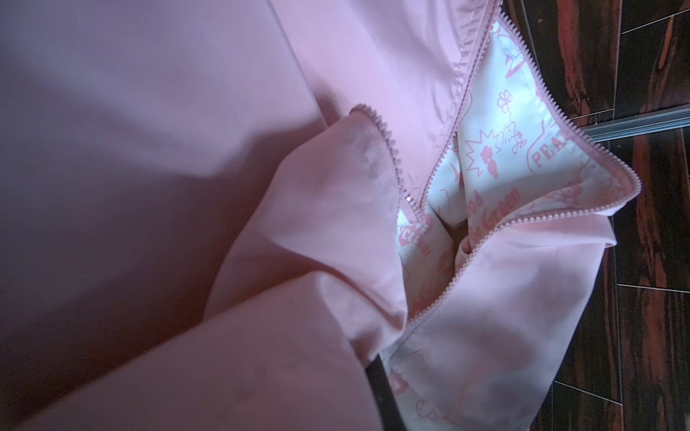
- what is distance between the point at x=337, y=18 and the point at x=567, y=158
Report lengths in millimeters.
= 190
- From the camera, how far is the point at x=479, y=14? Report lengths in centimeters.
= 13.8
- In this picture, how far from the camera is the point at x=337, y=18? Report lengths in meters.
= 0.098
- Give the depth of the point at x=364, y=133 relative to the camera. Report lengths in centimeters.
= 7.7
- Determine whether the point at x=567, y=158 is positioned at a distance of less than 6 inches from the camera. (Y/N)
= N
